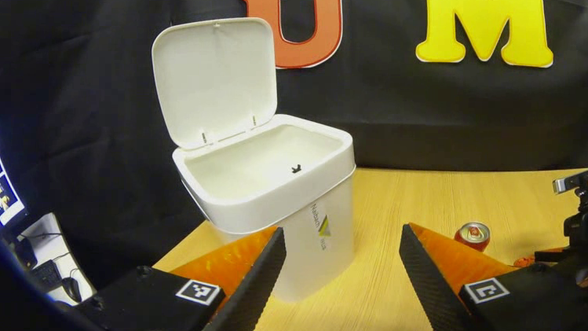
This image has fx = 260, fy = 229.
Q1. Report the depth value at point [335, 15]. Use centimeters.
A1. 49.2 cm.

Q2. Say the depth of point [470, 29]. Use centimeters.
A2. 36.7 cm.

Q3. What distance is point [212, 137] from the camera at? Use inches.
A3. 14.3 in.

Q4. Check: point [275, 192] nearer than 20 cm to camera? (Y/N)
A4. N.

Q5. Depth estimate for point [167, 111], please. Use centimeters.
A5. 29.8 cm.

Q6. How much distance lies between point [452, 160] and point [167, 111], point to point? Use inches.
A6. 25.9 in.

